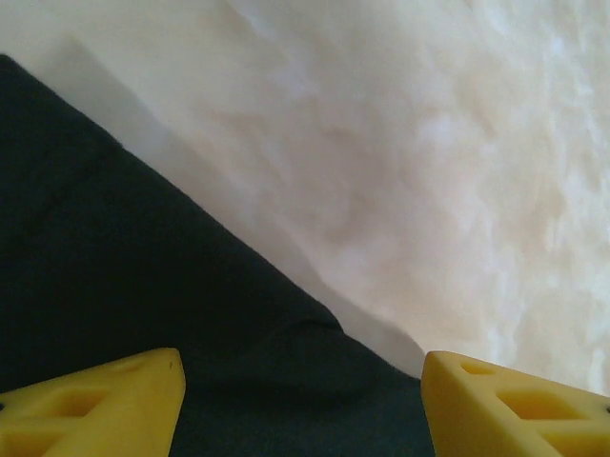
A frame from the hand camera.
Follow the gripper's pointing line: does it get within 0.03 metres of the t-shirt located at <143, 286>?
Nope

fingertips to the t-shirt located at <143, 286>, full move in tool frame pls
Left by 0.039 metres, up by 0.020 metres, forward by 0.006 metres

